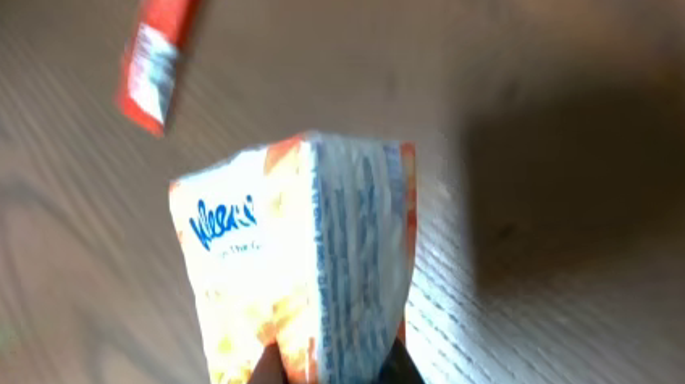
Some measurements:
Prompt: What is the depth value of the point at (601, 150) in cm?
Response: From where the picture was taken, the point at (601, 150) is about 14.0 centimetres away.

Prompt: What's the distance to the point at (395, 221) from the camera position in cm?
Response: The camera is separated from the point at (395, 221) by 8.7 centimetres.

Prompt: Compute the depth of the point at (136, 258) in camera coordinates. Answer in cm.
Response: Along the camera's viewing axis, the point at (136, 258) is 23.5 centimetres out.

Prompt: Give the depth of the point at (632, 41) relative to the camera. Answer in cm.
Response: From the lens, the point at (632, 41) is about 13.6 centimetres away.

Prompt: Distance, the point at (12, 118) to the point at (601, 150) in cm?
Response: Taking depth into account, the point at (12, 118) and the point at (601, 150) are 29.9 centimetres apart.

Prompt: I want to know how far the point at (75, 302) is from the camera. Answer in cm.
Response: The z-distance from the camera to the point at (75, 302) is 25.9 centimetres.

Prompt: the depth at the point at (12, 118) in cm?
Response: From the lens, the point at (12, 118) is about 29.1 centimetres away.

